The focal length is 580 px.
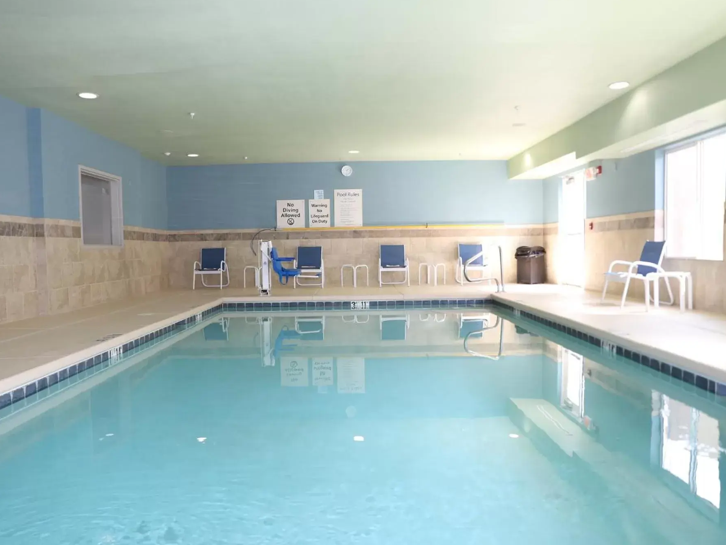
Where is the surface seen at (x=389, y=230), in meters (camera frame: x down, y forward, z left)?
(-0.74, 10.17, -0.47)

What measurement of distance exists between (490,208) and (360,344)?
5902 millimetres

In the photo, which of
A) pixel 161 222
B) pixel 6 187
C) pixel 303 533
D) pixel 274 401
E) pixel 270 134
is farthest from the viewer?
pixel 161 222

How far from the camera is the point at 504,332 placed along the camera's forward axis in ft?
18.7

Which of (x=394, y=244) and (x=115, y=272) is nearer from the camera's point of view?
(x=115, y=272)

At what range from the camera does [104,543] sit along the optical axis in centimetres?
180

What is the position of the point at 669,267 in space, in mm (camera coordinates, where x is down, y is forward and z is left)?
(-56, 6357, -3368)

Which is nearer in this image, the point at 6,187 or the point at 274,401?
the point at 274,401

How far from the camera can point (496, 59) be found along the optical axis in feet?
15.5

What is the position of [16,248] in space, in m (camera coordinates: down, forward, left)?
(-0.24, 5.85, 3.53)

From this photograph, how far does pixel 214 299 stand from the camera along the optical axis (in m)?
7.81

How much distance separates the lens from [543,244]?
10.3m

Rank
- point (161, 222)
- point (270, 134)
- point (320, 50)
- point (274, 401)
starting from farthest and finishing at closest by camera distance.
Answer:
point (161, 222) → point (270, 134) → point (320, 50) → point (274, 401)

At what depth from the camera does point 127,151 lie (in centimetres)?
848

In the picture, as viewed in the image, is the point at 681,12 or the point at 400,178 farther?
the point at 400,178

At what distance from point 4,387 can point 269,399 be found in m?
1.46

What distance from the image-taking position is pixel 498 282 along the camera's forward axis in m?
9.17

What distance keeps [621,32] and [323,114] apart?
3355mm

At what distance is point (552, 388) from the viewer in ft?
11.9

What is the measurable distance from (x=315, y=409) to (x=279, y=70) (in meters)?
3.08

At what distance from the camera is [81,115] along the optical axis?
645 centimetres

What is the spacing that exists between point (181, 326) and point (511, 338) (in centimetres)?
342

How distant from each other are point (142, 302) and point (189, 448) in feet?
17.1
